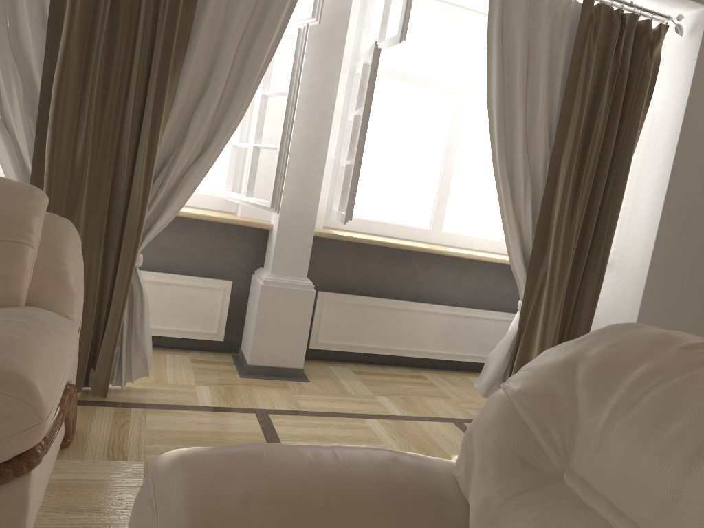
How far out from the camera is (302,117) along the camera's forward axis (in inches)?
124

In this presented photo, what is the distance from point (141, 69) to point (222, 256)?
1270 mm

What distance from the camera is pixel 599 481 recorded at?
0.90 meters

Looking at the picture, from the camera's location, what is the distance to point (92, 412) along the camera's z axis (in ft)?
8.04

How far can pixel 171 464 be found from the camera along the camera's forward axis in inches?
41.4

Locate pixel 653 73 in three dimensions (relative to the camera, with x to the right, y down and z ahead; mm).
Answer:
(1609, -1018, 3254)

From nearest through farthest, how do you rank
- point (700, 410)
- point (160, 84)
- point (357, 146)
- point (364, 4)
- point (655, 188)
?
point (700, 410), point (160, 84), point (357, 146), point (655, 188), point (364, 4)

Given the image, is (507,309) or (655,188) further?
(507,309)

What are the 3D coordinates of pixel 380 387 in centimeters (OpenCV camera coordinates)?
(16, 69, 342)

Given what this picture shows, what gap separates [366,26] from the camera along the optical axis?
11.8ft

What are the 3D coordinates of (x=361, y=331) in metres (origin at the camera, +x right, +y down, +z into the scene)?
(0.06, 0.41, 3.72)

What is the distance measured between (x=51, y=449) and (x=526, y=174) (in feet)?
8.18

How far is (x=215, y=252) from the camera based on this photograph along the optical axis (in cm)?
348

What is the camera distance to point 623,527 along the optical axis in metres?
0.83

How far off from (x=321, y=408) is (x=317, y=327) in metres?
0.76

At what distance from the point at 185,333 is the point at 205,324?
120 mm

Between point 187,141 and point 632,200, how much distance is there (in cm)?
248

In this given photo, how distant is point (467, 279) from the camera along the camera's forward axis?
4.01 m

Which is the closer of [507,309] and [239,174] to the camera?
[239,174]

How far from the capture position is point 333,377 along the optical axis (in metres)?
3.46

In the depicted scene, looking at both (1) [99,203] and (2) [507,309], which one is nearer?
(1) [99,203]

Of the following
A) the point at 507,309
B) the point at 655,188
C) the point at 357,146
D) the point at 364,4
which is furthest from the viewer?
the point at 507,309

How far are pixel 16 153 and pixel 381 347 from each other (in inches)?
88.1
